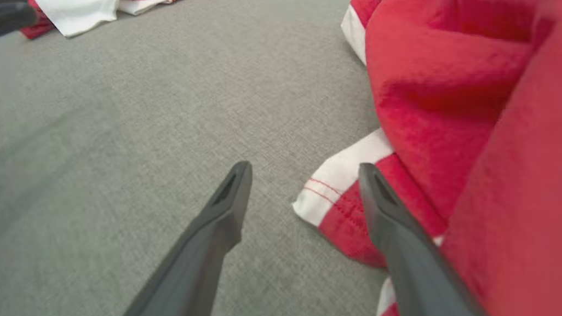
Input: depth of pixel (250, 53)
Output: Close to 23.0 cm.
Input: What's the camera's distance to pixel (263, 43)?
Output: Maybe 24.0 cm.
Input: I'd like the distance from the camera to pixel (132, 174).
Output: That's 16.1 cm.
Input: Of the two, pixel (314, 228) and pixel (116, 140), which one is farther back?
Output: Pixel (116, 140) is the more distant one.
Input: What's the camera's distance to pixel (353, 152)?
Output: Pixel (353, 152) sits about 12.4 cm away.
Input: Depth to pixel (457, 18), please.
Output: The depth is 11.9 cm.
